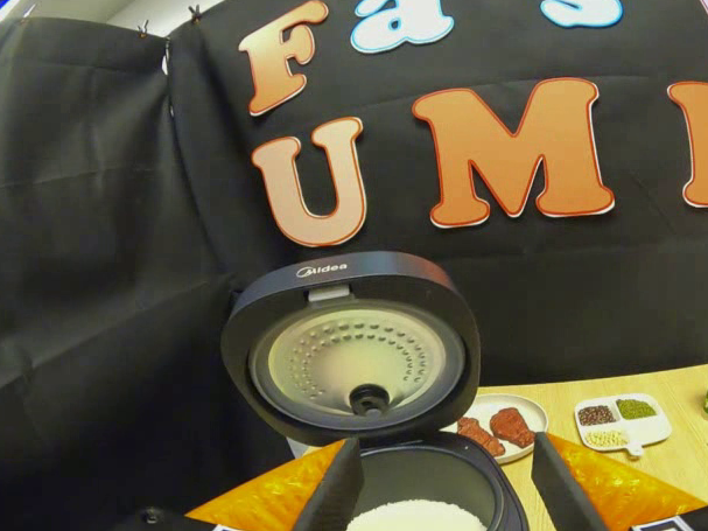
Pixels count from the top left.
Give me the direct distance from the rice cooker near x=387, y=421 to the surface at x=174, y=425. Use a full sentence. The direct distance between the rice cooker near x=387, y=421 and the surface at x=174, y=425 works out to 67.8 centimeters.
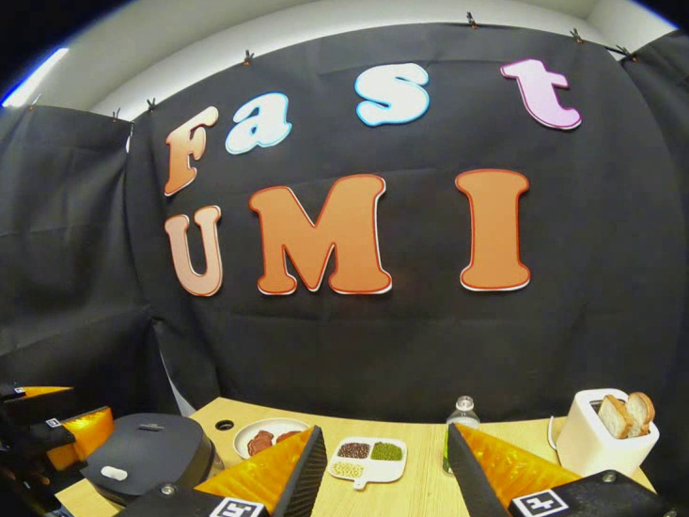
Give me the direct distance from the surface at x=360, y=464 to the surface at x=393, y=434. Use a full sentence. The direct distance between the surface at x=360, y=464 and the surface at x=393, y=434 works out to 14.9 centimeters.
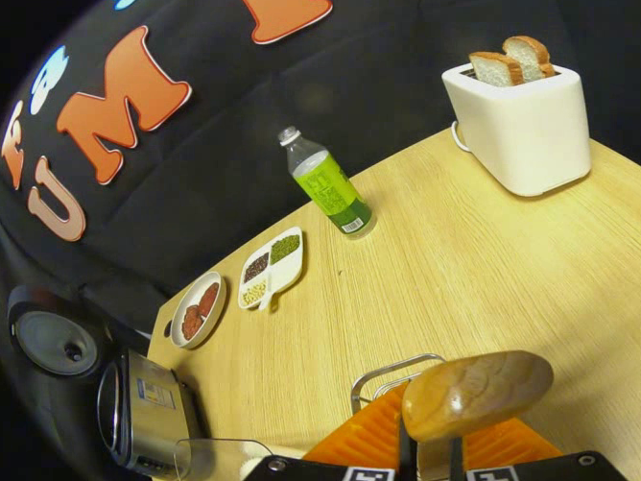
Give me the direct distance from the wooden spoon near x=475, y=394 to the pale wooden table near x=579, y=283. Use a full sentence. The direct distance between the wooden spoon near x=475, y=394 and the pale wooden table near x=579, y=283 works out to 23.2 centimeters.
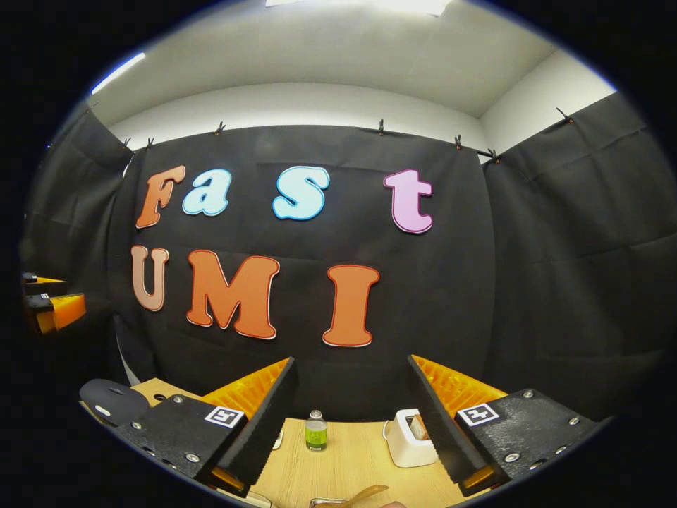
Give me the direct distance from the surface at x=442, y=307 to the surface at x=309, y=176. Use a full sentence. The direct distance between the surface at x=442, y=307 and the surface at x=309, y=176 works out to 72.7 centimeters.
